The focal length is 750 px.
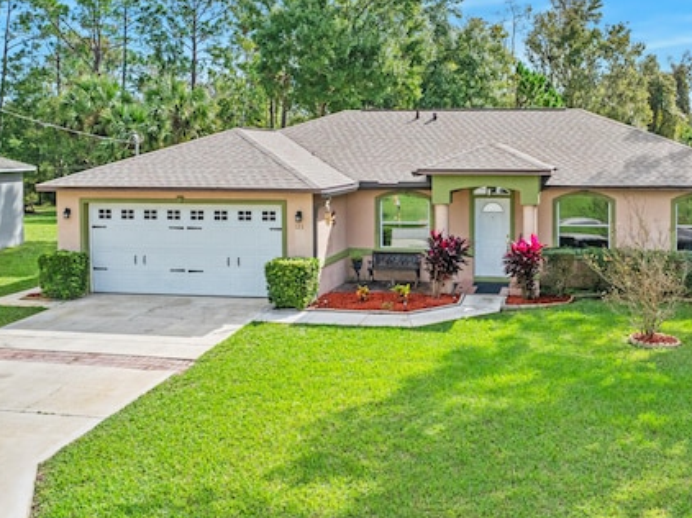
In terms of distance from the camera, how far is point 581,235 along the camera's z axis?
1734cm

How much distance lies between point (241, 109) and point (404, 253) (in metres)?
25.4

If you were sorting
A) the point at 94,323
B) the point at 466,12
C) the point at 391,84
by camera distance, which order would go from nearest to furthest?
the point at 94,323, the point at 391,84, the point at 466,12

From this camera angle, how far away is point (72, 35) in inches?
1894

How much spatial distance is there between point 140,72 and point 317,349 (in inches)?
1657

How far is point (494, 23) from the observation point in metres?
47.7

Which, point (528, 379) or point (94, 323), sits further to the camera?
point (94, 323)

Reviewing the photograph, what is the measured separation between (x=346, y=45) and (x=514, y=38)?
816 inches

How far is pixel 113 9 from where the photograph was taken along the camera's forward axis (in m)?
48.4

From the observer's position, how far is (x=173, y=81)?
29753 mm

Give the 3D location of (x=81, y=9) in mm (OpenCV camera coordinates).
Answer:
(-16386, -15559, 47716)

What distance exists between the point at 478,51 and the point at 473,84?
1.98 meters

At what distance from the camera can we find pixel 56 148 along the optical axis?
3729cm

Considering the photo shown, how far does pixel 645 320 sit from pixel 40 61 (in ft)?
142

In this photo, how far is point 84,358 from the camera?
12.0 metres

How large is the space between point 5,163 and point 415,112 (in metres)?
14.1

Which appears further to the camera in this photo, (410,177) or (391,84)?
(391,84)

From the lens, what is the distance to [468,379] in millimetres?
10361

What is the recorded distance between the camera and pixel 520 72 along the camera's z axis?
45.3 metres

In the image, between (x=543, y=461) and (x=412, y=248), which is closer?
(x=543, y=461)

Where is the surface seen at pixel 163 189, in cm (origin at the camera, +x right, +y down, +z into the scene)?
(-393, -151, 1647)

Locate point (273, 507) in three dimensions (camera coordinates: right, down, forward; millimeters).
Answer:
(-644, 2220, 6745)

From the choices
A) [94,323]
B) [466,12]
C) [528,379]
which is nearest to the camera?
[528,379]
